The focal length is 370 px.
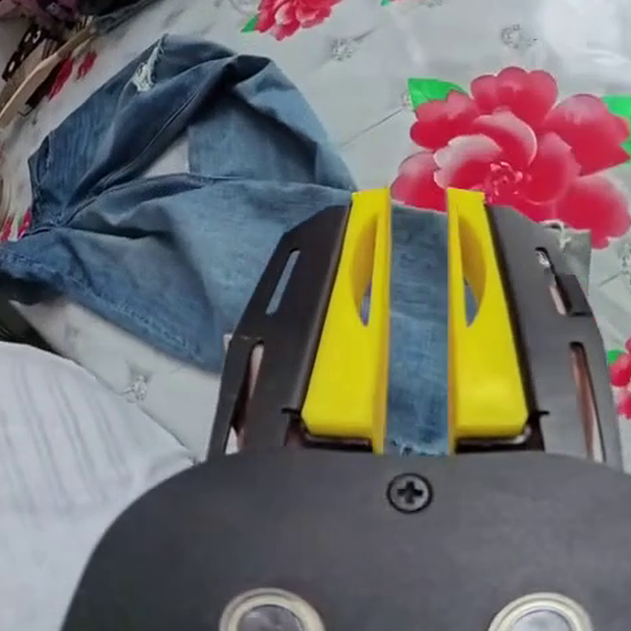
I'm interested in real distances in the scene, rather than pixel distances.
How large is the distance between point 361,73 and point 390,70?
0.114 ft

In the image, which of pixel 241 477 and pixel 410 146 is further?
pixel 410 146

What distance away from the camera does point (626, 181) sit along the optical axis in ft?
0.70

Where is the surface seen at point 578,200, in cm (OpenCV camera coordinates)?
(20.5, -8.1, 23.7)

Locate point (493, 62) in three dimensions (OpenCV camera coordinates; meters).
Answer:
(0.163, -0.231, 0.267)

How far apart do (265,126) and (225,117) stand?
0.07 metres

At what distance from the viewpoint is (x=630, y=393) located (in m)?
0.22

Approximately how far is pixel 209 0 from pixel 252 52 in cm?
21.7

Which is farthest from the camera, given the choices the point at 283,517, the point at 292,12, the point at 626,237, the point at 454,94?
the point at 292,12

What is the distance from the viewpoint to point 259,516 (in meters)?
0.06

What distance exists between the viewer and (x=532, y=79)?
0.25 meters

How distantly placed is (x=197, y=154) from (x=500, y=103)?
358 mm

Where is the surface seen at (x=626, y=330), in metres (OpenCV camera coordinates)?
(0.226, 0.027, 0.221)

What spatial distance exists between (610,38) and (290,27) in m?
0.39

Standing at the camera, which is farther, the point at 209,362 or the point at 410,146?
the point at 209,362

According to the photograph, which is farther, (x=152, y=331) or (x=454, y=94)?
(x=152, y=331)

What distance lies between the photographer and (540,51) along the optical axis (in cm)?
24.3

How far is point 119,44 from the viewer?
2.054ft

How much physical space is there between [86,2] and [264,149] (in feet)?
2.29

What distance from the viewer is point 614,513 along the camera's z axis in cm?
4.2

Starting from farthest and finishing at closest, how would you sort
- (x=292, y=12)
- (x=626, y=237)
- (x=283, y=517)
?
(x=292, y=12) > (x=626, y=237) > (x=283, y=517)

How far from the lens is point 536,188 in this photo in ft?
0.83

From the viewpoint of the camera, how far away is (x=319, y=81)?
36.6 centimetres
